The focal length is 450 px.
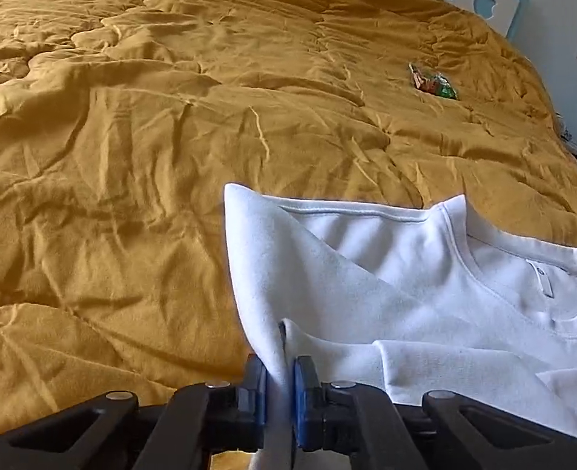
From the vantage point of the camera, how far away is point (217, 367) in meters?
0.170

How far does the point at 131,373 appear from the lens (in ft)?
0.500

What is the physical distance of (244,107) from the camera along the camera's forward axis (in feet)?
1.146

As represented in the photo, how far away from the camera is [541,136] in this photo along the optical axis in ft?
3.373

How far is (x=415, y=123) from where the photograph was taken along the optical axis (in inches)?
20.12

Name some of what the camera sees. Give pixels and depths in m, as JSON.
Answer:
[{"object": "white long-sleeved shirt", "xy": [449, 299], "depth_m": 0.258}, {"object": "mustard quilt", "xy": [38, 143], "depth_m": 0.229}]

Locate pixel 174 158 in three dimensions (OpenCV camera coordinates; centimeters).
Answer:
(-6.9, -4.7, 26.7)

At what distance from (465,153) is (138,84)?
1.214 feet

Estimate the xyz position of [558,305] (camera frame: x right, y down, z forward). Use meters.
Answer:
(0.206, 0.051, 0.297)

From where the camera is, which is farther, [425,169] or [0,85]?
[425,169]

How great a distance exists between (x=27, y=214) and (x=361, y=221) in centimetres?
19.7

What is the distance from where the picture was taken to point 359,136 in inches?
15.66

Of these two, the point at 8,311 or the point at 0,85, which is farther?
the point at 0,85

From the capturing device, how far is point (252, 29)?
2.459 ft

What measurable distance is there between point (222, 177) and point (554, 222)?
352mm

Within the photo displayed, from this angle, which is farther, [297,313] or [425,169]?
[425,169]

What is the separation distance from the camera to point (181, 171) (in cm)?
26.1

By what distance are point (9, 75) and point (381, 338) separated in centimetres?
32.2
